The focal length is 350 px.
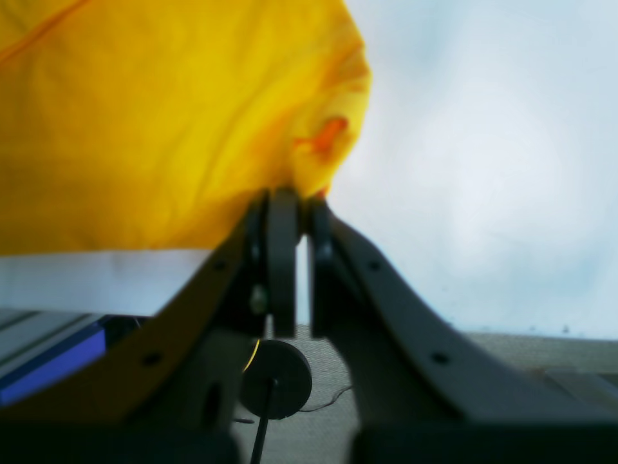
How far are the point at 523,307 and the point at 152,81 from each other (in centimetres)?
18.8

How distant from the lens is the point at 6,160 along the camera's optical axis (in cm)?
14.0

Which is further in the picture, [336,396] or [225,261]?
[336,396]

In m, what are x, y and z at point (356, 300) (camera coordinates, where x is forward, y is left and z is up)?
(0.079, -0.011, -0.015)

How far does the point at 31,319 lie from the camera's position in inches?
12.22

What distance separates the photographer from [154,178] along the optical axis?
0.456ft

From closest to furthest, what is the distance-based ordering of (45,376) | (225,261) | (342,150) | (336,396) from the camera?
(225,261)
(342,150)
(45,376)
(336,396)

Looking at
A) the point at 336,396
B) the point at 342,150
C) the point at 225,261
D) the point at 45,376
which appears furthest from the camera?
the point at 336,396

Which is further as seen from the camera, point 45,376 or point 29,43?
point 45,376

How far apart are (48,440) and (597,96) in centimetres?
21.0

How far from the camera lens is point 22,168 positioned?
0.140 m

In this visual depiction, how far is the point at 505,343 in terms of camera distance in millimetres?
927

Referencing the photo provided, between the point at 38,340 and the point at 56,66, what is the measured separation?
11.09 inches

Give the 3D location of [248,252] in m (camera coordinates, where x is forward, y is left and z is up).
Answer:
(0.090, 0.015, -0.005)

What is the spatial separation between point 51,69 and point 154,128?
0.050m

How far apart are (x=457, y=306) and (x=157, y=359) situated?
0.454 ft

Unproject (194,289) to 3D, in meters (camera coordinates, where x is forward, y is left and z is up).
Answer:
(0.075, 0.025, -0.012)

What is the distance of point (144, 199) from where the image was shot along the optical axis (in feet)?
0.458

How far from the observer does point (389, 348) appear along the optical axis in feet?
0.212

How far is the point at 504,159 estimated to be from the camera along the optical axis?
0.158 meters

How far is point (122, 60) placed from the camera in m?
0.139

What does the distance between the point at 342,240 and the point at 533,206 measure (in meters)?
0.115
